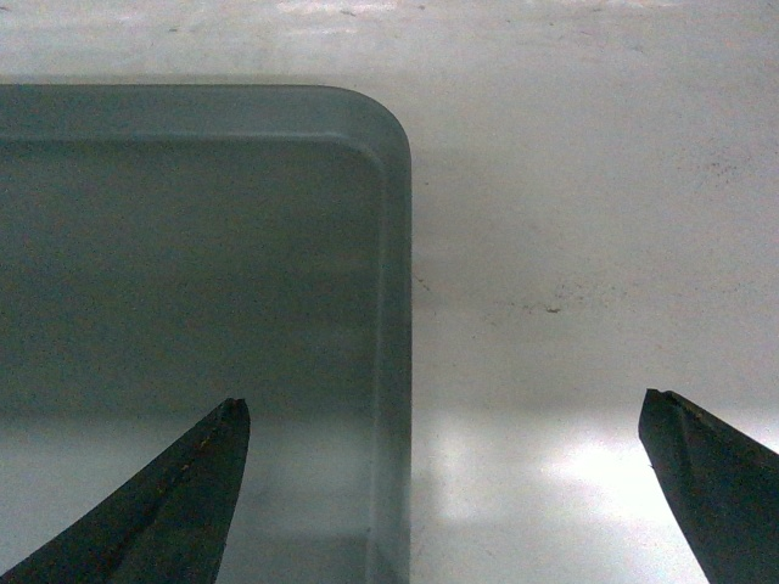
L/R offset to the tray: Left by 7.3 cm
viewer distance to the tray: 16.0 cm
